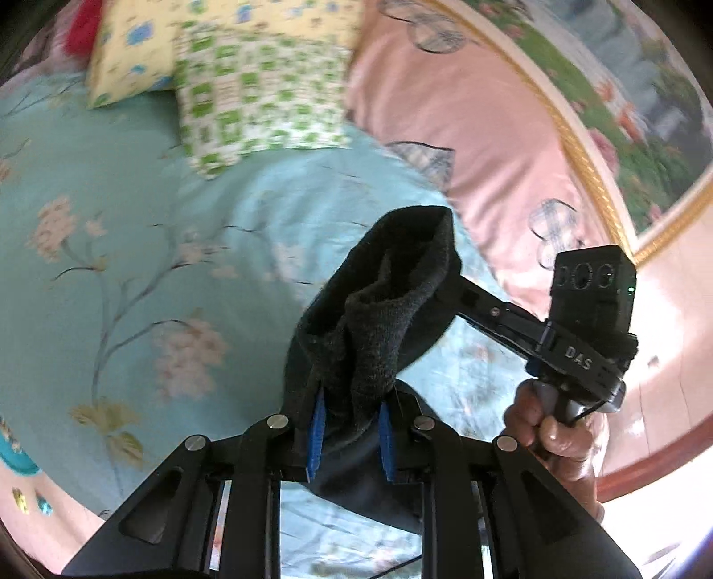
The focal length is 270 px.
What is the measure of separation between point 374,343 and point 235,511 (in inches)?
2.71

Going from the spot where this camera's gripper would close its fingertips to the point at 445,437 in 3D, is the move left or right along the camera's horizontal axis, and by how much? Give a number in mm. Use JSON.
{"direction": "right", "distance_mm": 28}

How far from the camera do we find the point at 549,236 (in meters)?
0.569

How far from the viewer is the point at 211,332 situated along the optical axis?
0.222m

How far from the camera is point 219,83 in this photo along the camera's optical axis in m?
0.239

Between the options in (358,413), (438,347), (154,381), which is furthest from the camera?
(438,347)

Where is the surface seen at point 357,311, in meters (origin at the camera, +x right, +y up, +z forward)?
(0.002, -0.004, 0.091)

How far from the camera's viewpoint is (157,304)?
0.197m

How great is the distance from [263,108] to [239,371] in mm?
348

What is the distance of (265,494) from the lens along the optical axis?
0.165ft

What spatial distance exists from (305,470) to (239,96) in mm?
398

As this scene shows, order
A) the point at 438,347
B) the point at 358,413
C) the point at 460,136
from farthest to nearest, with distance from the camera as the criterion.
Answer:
the point at 460,136
the point at 438,347
the point at 358,413

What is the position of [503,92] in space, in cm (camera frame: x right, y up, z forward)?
(32.5, 43.7, 39.1)

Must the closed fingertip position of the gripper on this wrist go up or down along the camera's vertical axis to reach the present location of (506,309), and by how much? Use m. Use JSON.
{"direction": "up", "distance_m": 0.029}

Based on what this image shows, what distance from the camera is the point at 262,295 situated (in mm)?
276

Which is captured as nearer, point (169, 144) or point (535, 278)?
point (169, 144)

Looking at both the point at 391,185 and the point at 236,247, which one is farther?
the point at 391,185

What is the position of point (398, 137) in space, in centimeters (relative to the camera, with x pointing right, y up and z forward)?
(10.7, 36.4, 53.7)

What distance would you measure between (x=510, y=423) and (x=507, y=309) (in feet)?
0.342

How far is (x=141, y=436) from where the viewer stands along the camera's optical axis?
141 mm

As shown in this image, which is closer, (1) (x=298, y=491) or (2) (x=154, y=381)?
(2) (x=154, y=381)

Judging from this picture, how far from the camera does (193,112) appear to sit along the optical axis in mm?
249

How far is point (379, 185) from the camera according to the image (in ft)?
1.724

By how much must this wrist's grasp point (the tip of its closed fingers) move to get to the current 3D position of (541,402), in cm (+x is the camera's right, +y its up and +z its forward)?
(13.7, -4.0, 2.1)

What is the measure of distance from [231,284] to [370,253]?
7.41 inches

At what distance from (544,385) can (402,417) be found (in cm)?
14.1

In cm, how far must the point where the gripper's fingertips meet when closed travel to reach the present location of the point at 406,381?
24.2
